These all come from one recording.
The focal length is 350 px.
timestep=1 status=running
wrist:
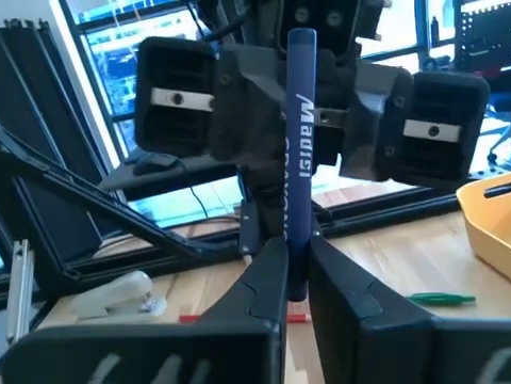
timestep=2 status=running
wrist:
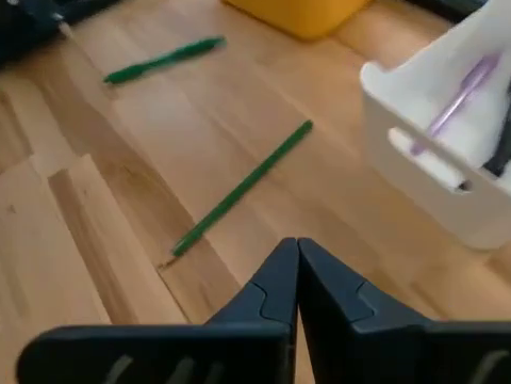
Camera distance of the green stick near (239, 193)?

27.8 cm

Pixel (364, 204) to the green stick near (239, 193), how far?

9.7 cm

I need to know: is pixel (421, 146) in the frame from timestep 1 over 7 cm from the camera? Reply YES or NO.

YES

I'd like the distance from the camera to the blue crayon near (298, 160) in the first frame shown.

10.2 cm

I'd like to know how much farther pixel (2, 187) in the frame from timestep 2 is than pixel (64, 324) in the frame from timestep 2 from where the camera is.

7.0 cm

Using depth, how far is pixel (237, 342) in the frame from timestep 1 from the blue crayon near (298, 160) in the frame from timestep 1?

7.3 cm

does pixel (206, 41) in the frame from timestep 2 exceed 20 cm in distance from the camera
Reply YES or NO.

YES

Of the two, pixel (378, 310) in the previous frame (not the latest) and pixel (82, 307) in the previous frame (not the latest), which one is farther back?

pixel (82, 307) in the previous frame (not the latest)

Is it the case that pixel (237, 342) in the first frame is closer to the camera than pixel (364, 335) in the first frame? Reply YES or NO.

YES

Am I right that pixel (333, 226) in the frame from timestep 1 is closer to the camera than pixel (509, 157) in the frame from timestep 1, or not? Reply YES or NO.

YES

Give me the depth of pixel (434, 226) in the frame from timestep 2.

23.8 cm

